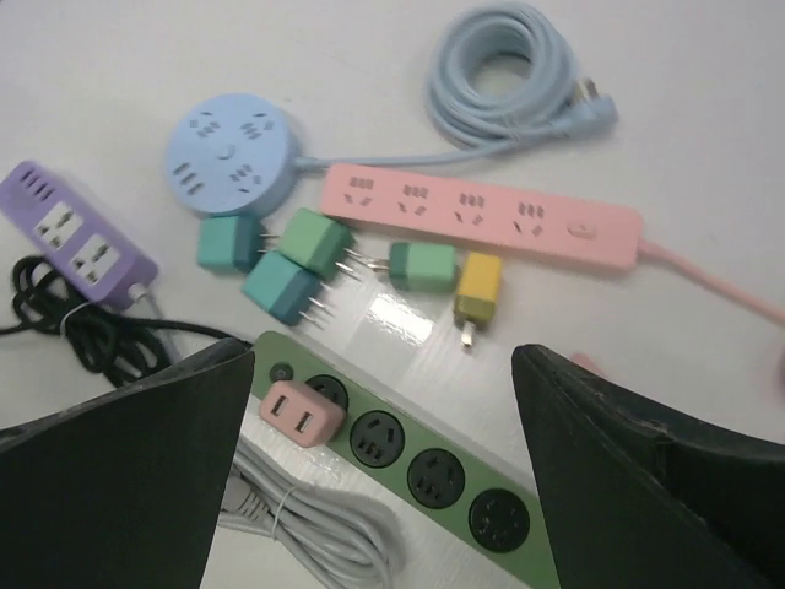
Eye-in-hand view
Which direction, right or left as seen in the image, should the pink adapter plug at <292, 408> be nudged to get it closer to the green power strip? Right.
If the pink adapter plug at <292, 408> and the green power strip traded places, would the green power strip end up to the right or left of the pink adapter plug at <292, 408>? Left.
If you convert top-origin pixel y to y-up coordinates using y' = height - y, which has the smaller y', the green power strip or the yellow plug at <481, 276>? The green power strip.
